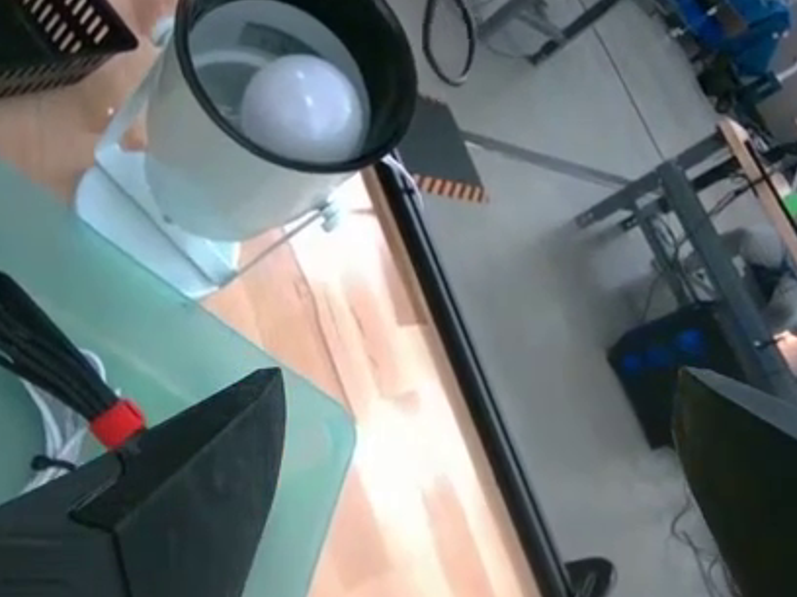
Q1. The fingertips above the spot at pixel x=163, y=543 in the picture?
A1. yes

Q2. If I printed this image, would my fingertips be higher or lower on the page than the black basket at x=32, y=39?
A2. lower

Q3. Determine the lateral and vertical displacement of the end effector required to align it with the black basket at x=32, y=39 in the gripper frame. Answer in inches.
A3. left by 10.2, up by 2.6

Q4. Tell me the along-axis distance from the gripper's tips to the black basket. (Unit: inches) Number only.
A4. 12.8

